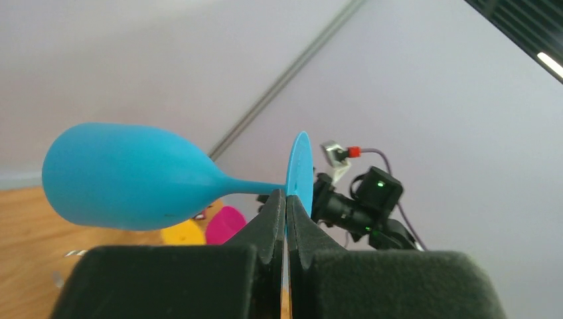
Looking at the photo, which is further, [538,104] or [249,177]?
[249,177]

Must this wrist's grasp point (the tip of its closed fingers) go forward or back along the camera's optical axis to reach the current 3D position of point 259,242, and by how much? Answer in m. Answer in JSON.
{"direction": "back", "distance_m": 0.068}

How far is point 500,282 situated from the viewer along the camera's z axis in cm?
74.8

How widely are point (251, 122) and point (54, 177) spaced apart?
0.892 meters

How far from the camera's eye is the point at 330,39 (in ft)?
2.916

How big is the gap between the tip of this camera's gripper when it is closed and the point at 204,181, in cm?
4.3

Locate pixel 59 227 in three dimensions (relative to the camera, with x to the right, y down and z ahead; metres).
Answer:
(-0.445, 0.128, 0.554)

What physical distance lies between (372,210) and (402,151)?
389 mm

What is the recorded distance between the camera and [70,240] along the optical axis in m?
0.552

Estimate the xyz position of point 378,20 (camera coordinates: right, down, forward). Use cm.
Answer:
(27.0, -41.4, 83.2)

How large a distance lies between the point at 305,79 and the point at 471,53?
1.524 ft

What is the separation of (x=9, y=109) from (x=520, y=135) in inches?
42.02

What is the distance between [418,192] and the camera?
2.677ft

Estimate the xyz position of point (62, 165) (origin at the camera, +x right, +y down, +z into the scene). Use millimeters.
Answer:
(-106, 1, 133)

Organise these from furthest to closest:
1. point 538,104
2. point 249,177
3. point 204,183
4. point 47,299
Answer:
point 249,177 → point 538,104 → point 47,299 → point 204,183

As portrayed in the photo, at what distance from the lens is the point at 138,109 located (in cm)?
64.3

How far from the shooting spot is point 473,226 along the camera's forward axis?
76.6 cm

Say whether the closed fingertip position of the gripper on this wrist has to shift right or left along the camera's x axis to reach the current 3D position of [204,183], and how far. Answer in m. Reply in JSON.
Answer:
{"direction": "left", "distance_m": 0.042}

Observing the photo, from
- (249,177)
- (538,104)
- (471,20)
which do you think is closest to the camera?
(538,104)

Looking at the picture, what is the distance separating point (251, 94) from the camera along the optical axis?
3.023 ft

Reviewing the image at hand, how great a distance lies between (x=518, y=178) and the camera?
720 millimetres

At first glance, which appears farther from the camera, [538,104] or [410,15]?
[410,15]

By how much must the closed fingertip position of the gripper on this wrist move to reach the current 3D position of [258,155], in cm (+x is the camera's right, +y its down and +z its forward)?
(-9.8, -4.4, 86.4)

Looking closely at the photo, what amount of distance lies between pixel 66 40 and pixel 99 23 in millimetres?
55

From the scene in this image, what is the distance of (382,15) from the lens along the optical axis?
827 millimetres

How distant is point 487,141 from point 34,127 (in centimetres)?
100.7

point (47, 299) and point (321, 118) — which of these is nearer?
point (47, 299)
